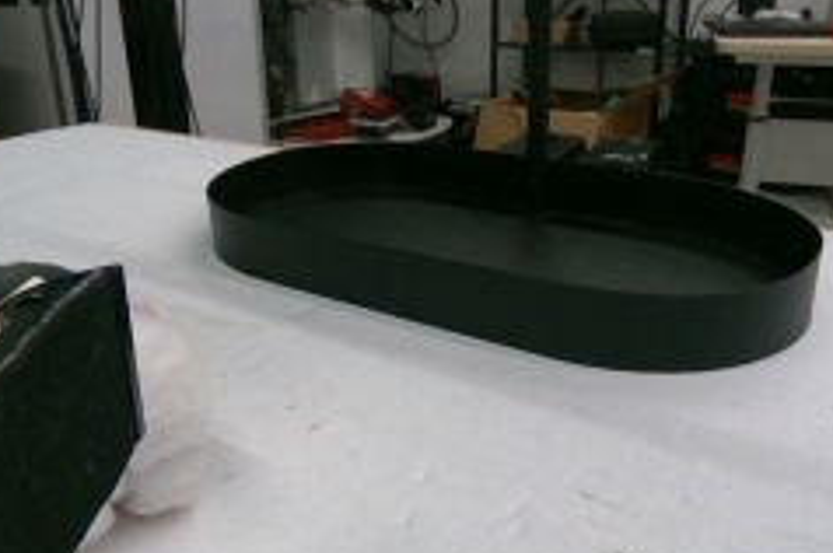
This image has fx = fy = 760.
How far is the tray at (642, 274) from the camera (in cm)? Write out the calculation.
Physical span ~ 25.1 cm
Opposite edges: (212, 214), (808, 295)
Apparent span = sqrt((808 - 212)**2 + (295 - 214)**2) = 601 px
Distance = focal length * physical span / apparent span = 760 * 25.1 / 601 = 31.7 cm
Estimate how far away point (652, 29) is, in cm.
279.6
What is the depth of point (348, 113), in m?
3.107
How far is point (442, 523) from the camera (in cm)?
19.4
